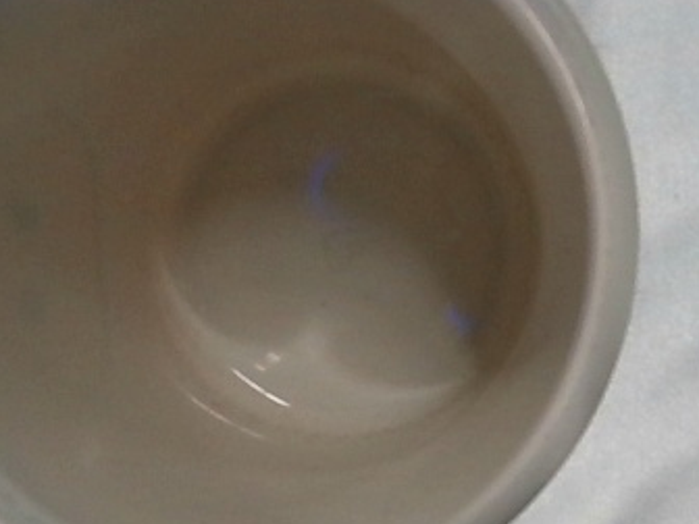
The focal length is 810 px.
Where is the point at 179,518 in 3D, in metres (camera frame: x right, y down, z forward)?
(-0.025, 0.039, 0.123)

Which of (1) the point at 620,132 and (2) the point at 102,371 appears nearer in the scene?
(2) the point at 102,371

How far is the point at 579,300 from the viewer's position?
0.588 ft

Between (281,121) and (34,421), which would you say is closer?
(34,421)

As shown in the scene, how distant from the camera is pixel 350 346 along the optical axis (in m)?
0.178

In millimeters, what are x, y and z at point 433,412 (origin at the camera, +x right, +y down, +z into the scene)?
(18, 33, 173)

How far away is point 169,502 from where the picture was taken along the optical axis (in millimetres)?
128

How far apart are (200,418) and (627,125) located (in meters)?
0.131

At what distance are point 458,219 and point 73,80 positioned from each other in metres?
0.080

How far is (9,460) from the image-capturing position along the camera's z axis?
0.391 ft

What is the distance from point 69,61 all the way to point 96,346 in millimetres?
49

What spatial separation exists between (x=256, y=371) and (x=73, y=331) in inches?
1.63

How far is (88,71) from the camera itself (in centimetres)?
14.2

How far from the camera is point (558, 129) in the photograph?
7.01 inches

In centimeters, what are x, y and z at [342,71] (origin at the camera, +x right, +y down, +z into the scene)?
(-0.1, -3.9, 17.0)

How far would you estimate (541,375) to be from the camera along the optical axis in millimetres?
173

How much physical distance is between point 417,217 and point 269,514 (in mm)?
75

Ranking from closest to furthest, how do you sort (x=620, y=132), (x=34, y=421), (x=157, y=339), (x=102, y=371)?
(x=34, y=421) → (x=102, y=371) → (x=157, y=339) → (x=620, y=132)

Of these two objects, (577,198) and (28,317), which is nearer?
(28,317)

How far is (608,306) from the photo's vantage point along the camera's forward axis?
0.187m

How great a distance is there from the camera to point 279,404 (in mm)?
174

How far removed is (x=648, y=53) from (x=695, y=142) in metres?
0.027

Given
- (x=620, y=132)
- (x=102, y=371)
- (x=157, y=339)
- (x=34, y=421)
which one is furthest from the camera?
(x=620, y=132)
